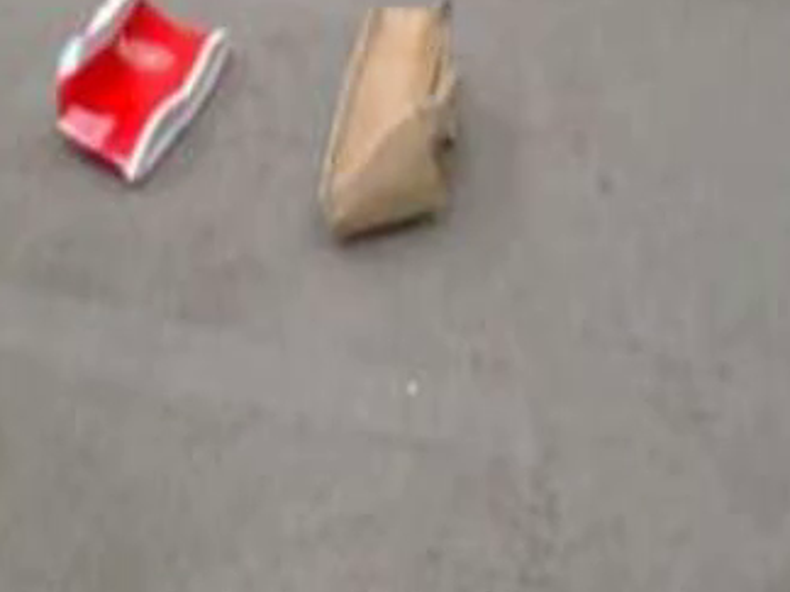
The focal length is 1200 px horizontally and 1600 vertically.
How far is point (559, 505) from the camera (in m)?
0.634
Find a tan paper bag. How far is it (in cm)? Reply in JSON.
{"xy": [396, 118], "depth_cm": 78.5}
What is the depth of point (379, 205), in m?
0.782
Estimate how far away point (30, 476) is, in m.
0.636
